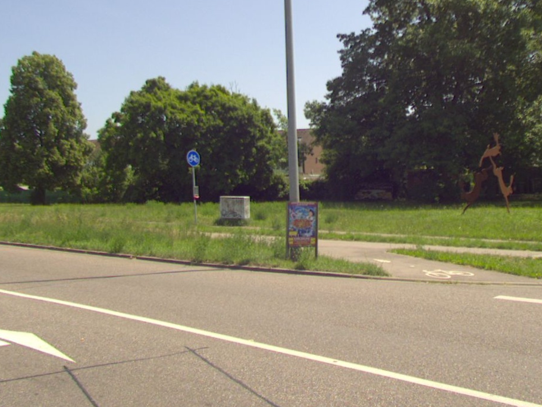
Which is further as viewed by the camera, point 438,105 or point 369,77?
point 369,77

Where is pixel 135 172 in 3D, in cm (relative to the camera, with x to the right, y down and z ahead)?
(-1293, -294, 5783)

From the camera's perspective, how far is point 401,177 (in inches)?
2102

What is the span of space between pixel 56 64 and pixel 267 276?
57643 mm

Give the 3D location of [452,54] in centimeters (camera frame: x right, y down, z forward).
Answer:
(1058, -839, 3373)

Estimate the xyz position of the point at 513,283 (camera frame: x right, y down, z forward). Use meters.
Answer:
(3.84, 1.22, 9.25)

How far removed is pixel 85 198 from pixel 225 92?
2316 cm

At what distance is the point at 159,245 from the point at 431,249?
6.78m

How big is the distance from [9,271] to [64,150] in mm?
48889

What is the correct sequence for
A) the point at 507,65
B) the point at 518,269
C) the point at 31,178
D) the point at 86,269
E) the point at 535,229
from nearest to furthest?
the point at 518,269 < the point at 86,269 < the point at 535,229 < the point at 507,65 < the point at 31,178

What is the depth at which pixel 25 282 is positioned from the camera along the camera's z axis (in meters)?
10.5

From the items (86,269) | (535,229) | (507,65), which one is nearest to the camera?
(86,269)

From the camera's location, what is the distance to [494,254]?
41.8 feet

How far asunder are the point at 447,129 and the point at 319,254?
26.2 meters

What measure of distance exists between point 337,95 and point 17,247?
30146 millimetres

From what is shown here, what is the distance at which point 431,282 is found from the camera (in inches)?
375

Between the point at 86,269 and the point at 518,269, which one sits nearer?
the point at 518,269

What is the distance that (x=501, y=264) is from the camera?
36.1 ft

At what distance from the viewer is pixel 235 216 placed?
24388 mm

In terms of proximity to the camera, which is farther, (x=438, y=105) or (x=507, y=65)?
(x=507, y=65)

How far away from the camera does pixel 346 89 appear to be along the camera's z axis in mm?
42827

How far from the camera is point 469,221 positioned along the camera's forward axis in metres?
21.0

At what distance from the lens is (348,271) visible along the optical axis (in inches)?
411
